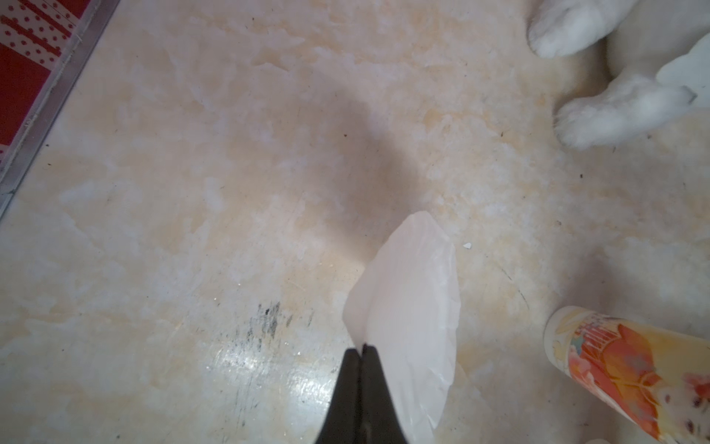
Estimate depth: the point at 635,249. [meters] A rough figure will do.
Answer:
0.26 m.
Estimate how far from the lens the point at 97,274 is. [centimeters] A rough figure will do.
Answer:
18 cm.
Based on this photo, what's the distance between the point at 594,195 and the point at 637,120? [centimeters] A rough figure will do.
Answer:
8 cm.
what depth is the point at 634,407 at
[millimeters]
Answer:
168 mm.
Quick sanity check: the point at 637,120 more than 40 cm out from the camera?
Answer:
No.
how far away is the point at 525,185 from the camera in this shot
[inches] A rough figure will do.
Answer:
9 in.
